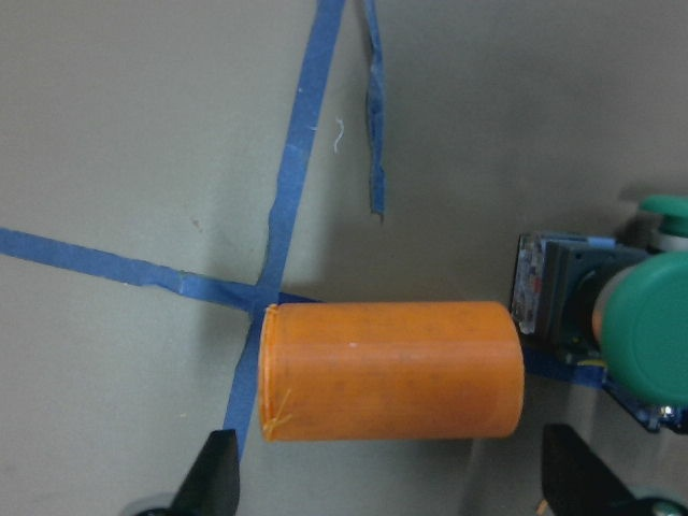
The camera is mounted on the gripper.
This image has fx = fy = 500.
The lateral and vertical move bringing the gripper in line with the plain orange cylinder is 0.2 cm right and 2.4 cm up.
From the viewpoint of this photo, the plain orange cylinder is 15.1 cm away.
